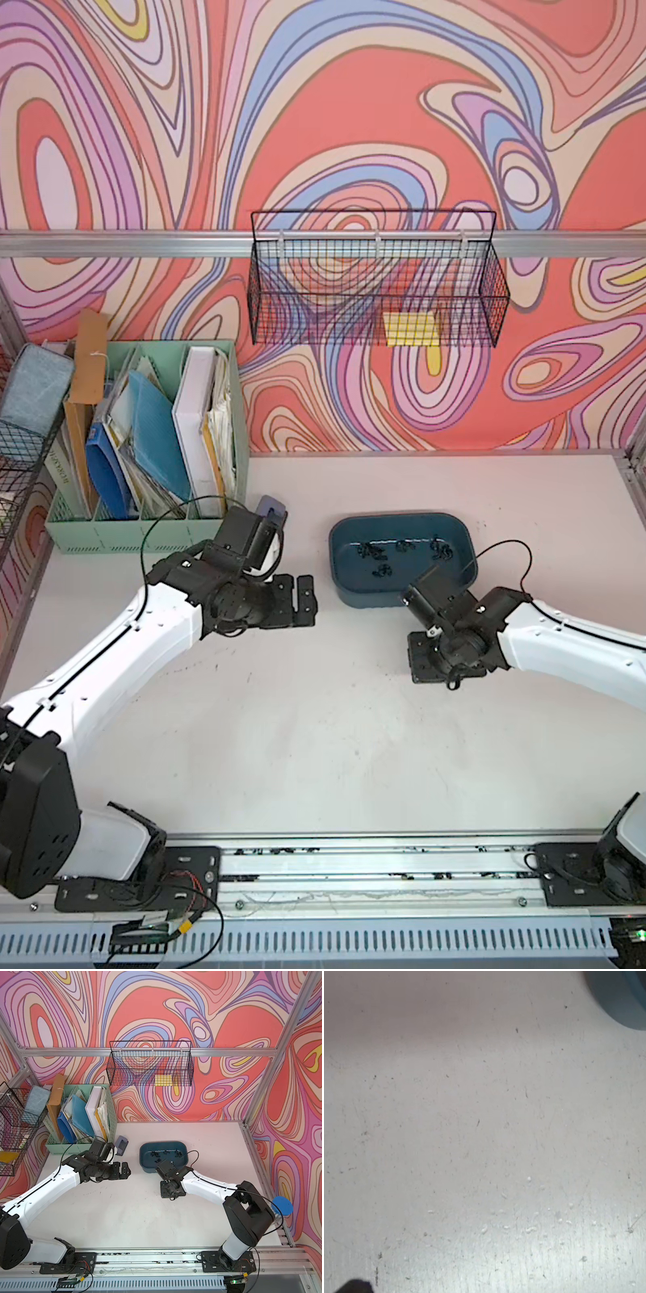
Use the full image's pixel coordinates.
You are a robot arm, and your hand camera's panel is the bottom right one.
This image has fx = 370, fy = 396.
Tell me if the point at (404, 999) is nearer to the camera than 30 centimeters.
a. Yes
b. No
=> a
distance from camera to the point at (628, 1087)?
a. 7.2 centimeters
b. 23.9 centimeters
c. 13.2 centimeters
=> b
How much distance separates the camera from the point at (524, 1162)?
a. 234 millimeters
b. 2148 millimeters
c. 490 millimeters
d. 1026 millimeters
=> a
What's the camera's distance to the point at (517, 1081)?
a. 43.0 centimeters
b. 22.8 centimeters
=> b
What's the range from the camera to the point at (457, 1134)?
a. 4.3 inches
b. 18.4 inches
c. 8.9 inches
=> c
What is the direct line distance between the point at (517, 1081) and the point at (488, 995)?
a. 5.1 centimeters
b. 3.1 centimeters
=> a
